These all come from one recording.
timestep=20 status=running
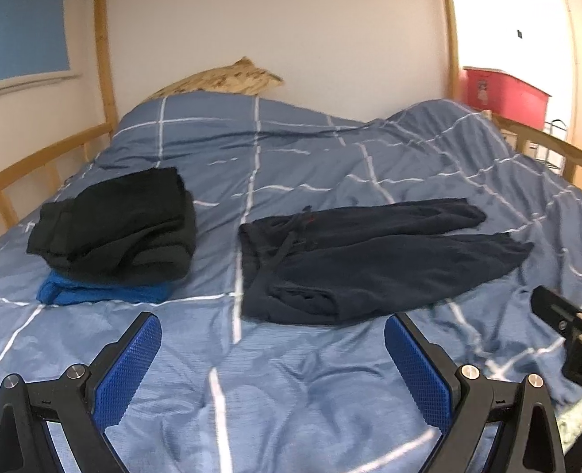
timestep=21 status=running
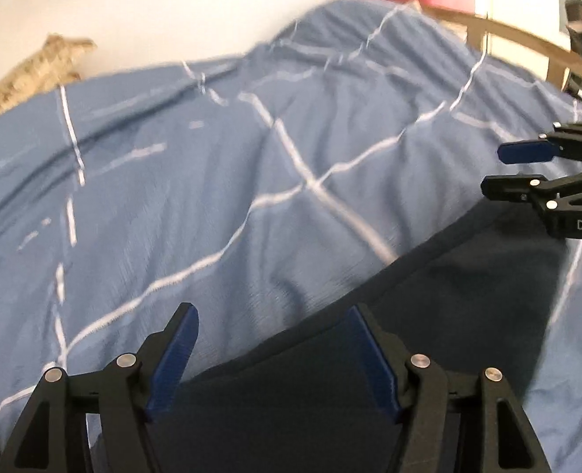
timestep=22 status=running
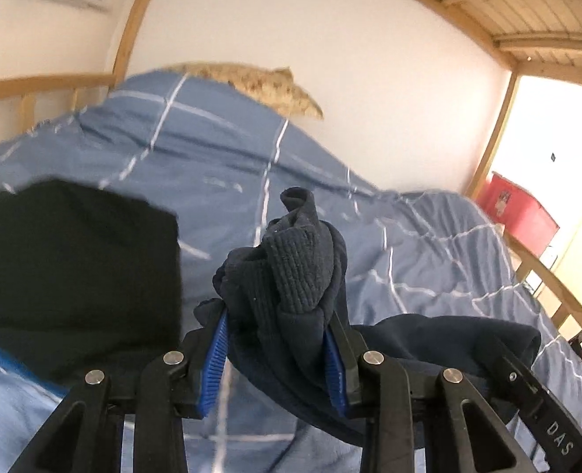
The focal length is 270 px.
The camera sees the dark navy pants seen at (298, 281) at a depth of 9.8 centimetres.
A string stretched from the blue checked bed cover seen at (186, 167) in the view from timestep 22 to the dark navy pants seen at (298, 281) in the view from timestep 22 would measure 59.8 centimetres.
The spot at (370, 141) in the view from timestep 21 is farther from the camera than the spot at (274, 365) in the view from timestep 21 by 17.6 centimetres.
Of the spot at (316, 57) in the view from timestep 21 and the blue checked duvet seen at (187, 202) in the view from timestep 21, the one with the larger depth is the spot at (316, 57) in the view from timestep 21.
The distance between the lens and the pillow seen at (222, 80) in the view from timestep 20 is 87.1 centimetres.
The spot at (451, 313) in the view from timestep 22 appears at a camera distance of 52.6 centimetres.
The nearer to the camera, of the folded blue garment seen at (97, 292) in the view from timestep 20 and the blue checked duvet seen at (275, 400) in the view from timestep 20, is the blue checked duvet.
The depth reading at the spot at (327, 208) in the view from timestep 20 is 54.0 centimetres.
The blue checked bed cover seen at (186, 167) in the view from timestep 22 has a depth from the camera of 60.7 centimetres.
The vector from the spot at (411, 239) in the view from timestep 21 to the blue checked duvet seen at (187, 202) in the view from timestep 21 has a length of 22.1 centimetres.
